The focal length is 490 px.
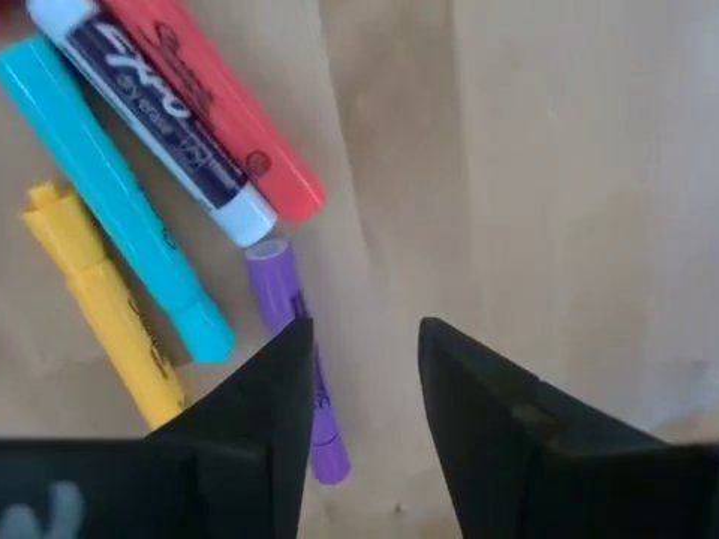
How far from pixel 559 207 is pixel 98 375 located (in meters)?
0.197

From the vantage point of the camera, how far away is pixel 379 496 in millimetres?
243

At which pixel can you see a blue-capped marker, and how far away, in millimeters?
(147, 111), 130 millimeters

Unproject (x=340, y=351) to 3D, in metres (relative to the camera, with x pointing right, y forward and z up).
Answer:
(-0.008, 0.205, -0.034)

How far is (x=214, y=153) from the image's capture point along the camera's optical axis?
0.142 meters

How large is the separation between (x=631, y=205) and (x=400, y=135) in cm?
11.9

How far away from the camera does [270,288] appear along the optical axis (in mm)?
163

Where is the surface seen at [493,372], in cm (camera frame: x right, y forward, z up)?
(2.2, 8.4, -1.7)

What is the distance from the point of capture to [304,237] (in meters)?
0.181

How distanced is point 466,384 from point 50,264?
0.141 meters

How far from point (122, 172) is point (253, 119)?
1.66 inches

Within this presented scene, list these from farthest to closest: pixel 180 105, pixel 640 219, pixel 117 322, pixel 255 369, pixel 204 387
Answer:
pixel 640 219 > pixel 204 387 > pixel 117 322 > pixel 180 105 > pixel 255 369

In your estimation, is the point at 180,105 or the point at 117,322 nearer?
the point at 180,105

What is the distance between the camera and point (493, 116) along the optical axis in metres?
0.189

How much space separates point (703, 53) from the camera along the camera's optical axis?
21.1 centimetres

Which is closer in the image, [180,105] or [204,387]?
[180,105]

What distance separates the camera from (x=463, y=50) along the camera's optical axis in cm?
17.6

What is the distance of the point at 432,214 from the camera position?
0.196m
